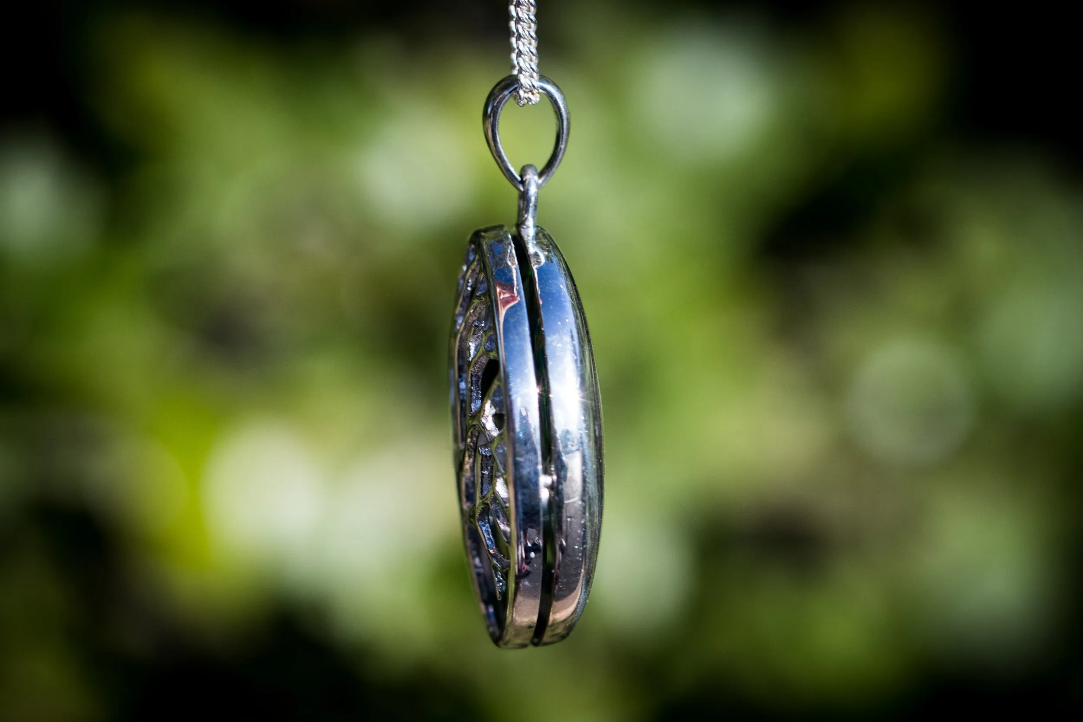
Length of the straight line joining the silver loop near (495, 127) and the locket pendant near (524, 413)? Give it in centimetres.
2.1
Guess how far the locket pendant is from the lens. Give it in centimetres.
7.6
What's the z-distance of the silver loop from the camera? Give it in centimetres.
8.3
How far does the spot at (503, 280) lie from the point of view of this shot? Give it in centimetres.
7.9
